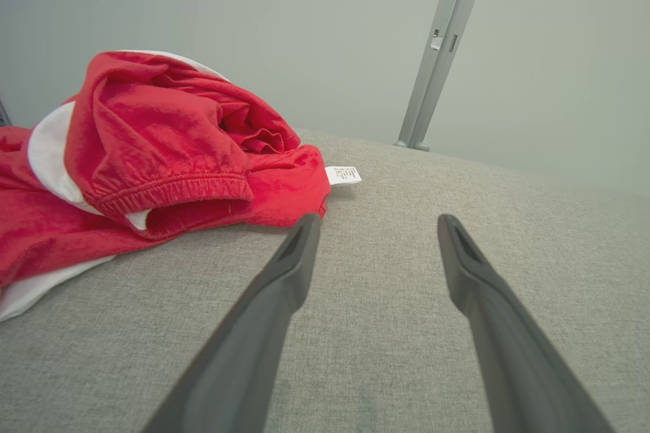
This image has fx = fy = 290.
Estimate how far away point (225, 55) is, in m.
0.621
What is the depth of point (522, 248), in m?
0.287
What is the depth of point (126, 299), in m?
0.173
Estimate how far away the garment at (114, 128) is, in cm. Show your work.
True span: about 12.1 cm
Endpoints: (92, 59), (152, 246)
Apparent span = sqrt((152 - 92)^2 + (246 - 59)^2) = 196 px
Depth = focal length * true span / apparent span = 290 * 12.1 / 196 = 17.9 cm
